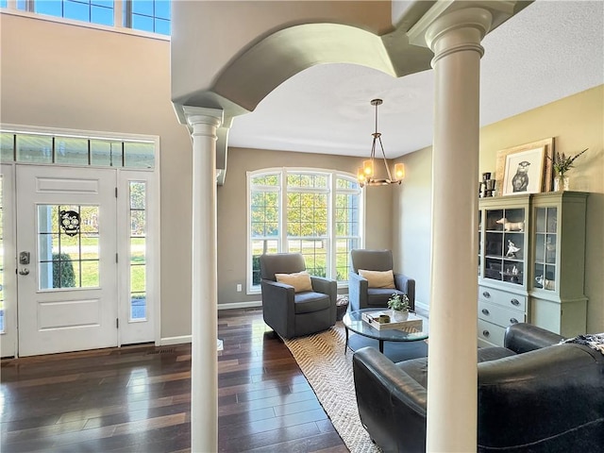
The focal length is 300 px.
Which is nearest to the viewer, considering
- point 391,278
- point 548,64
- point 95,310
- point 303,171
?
point 548,64

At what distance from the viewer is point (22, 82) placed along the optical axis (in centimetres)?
304

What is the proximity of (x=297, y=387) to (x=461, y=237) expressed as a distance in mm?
2294

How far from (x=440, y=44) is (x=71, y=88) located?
3.79 m

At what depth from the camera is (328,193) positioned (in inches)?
224

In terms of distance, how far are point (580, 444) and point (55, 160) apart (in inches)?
183

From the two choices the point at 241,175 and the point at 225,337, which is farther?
the point at 241,175

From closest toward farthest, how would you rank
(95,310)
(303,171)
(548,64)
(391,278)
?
(548,64) < (95,310) < (391,278) < (303,171)

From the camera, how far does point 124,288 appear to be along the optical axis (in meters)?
3.43

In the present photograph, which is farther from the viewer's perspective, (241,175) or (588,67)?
(241,175)

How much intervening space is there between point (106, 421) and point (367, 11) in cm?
294

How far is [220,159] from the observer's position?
3.11 m

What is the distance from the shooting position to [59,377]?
274 centimetres

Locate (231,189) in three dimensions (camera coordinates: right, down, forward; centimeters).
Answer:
(-120, -63, 504)

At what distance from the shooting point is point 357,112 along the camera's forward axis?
3.49 m

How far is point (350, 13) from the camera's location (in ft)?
3.21

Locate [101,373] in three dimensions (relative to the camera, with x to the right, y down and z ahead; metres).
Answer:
(-1.91, 1.40, 2.83)

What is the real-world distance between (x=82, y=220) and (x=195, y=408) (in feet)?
9.22

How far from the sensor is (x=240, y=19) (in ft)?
3.69

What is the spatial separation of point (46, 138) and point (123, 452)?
10.4 ft

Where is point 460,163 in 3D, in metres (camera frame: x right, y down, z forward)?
(0.46, -0.18, 0.86)

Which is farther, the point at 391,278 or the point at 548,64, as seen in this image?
the point at 391,278

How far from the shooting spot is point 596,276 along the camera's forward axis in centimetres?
281
